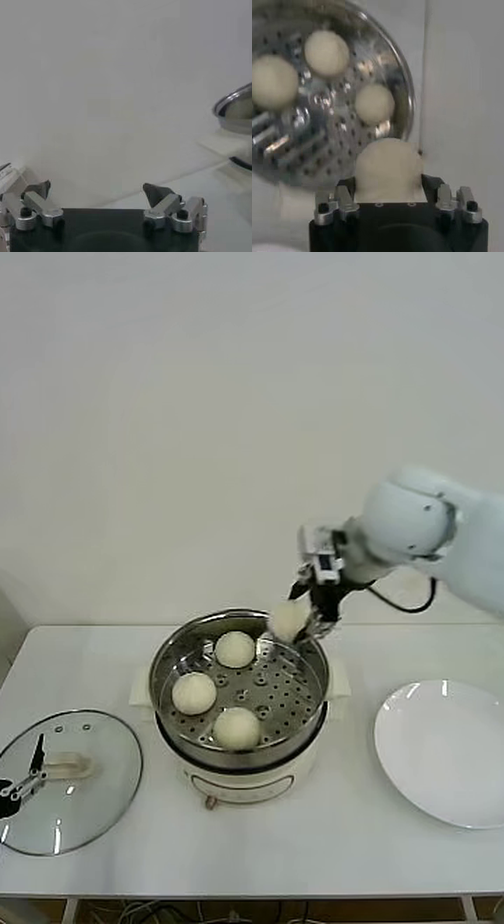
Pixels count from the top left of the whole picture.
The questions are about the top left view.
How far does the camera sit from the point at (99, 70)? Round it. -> approximately 64 centimetres
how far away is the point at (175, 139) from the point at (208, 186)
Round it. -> approximately 15 centimetres
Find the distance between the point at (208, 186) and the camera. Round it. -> approximately 61 centimetres
